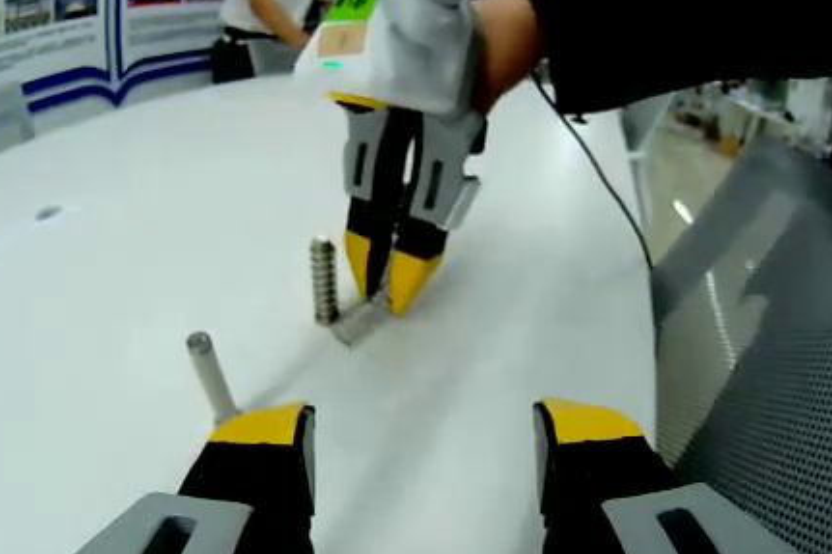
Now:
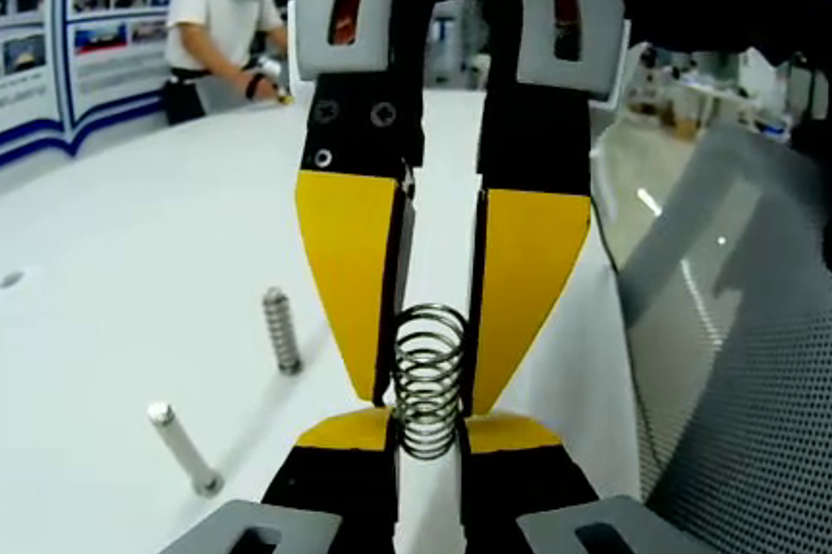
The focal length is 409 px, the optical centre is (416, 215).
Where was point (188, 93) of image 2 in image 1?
[239, 53]
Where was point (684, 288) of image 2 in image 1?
[707, 294]
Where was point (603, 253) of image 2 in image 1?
[638, 251]
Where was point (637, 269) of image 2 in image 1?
[670, 268]
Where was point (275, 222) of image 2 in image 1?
[321, 183]
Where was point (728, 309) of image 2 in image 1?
[752, 316]
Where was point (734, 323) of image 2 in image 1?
[758, 329]
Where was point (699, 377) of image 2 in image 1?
[718, 378]
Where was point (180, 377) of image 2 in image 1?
[216, 316]
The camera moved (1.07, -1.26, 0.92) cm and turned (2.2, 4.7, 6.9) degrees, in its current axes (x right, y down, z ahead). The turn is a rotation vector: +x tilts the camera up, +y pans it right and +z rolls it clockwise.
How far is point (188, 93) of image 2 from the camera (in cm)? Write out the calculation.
In image 1: (239, 53)
Lens distortion: too large to triangulate
Depth by eye ≈ 129.0 cm
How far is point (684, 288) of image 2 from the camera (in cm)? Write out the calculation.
In image 1: (707, 294)
Lens distortion: too large to triangulate
Depth by eye ≈ 25.5 cm
